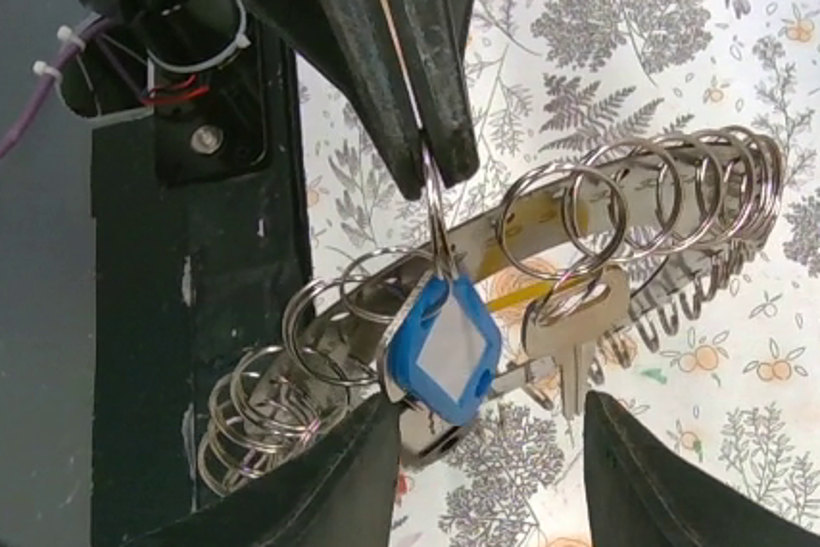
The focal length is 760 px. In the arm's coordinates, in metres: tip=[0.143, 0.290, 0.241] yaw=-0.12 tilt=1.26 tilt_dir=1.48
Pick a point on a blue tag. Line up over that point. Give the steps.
Blue tag: at (446, 342)
Spot straight below the gripper: (545, 531)
Offset right in the picture: about -0.006 m
Offset up in the picture: about 0.007 m
Picture right, in the arm's axes = (cos(yaw), sin(yaw)) = (cos(-0.12), sin(-0.12)) = (0.993, -0.120)
Picture up, in the arm's axes = (-sin(yaw), cos(yaw)) = (0.120, 0.993)
Move = offset right * picture right + offset up * picture up = -0.006 * (0.993, -0.120) + 0.007 * (0.120, 0.993) = (-0.005, 0.008) m
Goal = tip + move = (0.143, 0.290) + (-0.005, 0.008) = (0.138, 0.298) m
Distance to move = sqrt((-0.005)^2 + 0.008^2) = 0.009 m
Lined up before moving (within 0.02 m)? 0.009 < 0.02, so yes
